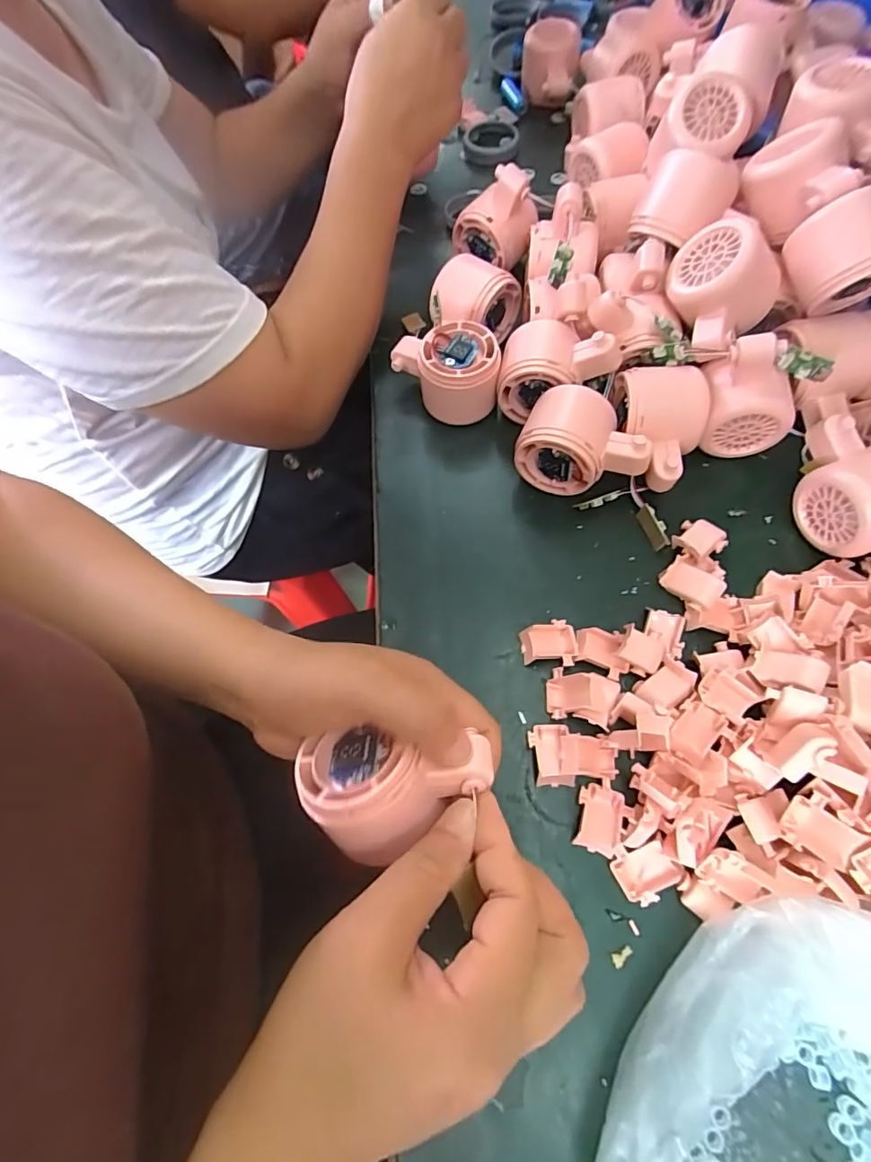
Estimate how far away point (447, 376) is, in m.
0.364
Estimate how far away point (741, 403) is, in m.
0.312
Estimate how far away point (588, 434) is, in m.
0.324
